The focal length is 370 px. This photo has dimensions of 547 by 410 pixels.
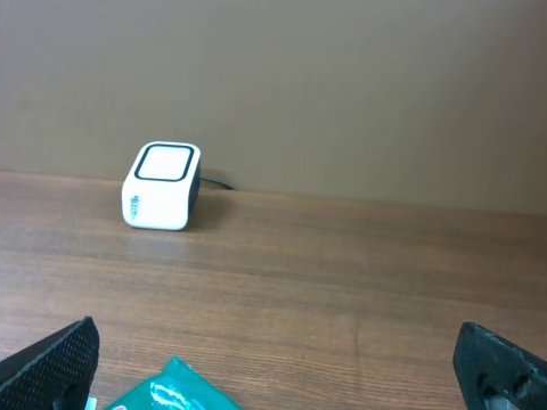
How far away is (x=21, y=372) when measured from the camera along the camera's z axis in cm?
6.7

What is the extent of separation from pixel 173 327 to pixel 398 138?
0.441 m

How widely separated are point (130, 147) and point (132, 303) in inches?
13.30

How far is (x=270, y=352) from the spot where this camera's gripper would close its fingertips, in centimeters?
25.1

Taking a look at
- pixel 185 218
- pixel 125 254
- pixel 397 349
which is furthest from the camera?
pixel 185 218

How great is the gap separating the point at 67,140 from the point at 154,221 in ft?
0.874

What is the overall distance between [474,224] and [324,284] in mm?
309

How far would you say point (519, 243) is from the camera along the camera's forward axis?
533mm

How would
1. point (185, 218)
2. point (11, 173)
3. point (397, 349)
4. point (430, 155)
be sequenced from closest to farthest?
1. point (397, 349)
2. point (185, 218)
3. point (430, 155)
4. point (11, 173)

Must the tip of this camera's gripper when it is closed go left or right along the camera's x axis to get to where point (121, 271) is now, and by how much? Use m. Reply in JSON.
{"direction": "left", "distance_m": 0.173}

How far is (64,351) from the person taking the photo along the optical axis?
8.0cm

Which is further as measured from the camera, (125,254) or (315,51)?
(315,51)

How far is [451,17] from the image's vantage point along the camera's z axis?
0.509m

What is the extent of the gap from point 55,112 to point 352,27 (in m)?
0.492

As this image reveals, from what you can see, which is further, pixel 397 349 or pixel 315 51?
pixel 315 51

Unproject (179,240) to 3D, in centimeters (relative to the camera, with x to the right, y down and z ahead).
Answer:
(-12.2, 4.7, 48.4)

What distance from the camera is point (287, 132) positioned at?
599 millimetres

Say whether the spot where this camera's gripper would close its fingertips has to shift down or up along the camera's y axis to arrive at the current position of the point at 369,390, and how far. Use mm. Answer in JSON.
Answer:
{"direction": "down", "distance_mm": 115}

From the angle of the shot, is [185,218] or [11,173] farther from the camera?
[11,173]

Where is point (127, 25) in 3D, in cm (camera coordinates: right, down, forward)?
(-21.6, -26.5, 54.4)

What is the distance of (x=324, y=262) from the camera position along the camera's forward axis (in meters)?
0.459

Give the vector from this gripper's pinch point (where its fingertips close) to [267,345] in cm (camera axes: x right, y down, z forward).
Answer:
(-0.6, 9.2, 23.8)

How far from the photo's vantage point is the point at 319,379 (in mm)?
304

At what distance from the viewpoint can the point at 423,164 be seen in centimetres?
60.6

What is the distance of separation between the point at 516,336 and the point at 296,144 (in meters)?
0.392

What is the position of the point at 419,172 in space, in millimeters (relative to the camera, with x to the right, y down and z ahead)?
(244, -54, 612)

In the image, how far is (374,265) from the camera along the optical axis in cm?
45.8
